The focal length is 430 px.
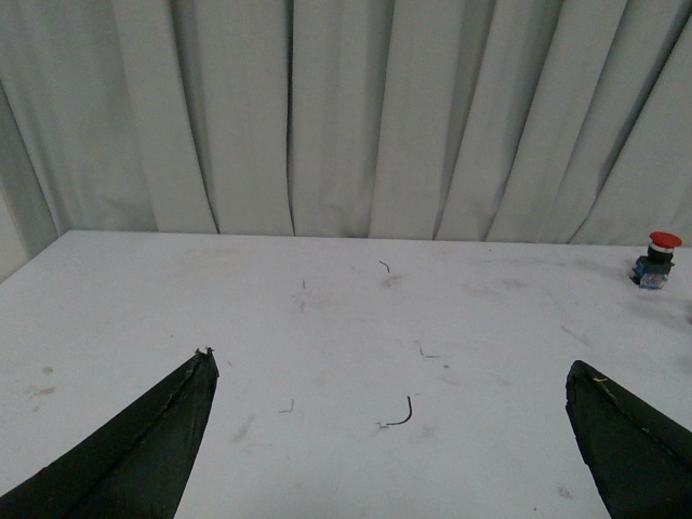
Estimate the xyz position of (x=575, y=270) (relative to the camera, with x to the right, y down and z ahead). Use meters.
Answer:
(0.345, 0.008, 0.648)

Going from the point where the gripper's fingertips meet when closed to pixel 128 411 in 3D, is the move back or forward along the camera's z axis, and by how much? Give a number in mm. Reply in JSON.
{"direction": "back", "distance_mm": 25}

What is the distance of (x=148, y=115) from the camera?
57.4 centimetres

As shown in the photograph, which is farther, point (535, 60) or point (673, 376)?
point (535, 60)

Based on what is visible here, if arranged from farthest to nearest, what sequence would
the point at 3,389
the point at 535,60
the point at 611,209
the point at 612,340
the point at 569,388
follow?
the point at 611,209, the point at 535,60, the point at 612,340, the point at 3,389, the point at 569,388

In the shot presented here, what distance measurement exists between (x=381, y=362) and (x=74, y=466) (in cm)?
41.6

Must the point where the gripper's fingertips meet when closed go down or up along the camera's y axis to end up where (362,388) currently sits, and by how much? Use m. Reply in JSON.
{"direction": "down", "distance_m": 0.103}

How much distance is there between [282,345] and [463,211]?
36.1cm

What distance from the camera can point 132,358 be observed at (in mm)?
460

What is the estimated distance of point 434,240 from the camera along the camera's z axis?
711 millimetres

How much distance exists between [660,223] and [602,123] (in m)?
0.221

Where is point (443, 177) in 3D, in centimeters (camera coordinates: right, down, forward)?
(14.3, -13.0, 63.8)

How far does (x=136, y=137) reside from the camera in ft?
1.998

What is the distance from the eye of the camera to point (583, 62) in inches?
21.03

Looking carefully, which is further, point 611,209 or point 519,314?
point 611,209

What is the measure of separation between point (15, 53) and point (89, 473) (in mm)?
678

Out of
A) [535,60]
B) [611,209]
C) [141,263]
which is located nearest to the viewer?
[535,60]

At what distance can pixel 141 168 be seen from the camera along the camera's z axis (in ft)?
2.096

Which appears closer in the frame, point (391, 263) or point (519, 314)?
point (519, 314)

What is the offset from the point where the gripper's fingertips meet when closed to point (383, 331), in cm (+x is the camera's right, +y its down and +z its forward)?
(3.4, 5.7, 41.1)

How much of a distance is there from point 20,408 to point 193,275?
250 mm

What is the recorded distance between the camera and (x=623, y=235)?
70.6 cm

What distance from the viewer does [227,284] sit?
0.582 m

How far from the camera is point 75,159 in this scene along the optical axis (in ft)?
2.025

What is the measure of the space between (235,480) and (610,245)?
2.246 ft

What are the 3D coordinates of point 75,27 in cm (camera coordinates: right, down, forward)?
(-33.6, -29.4, 52.7)

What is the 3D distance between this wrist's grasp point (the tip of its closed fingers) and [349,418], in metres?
0.322
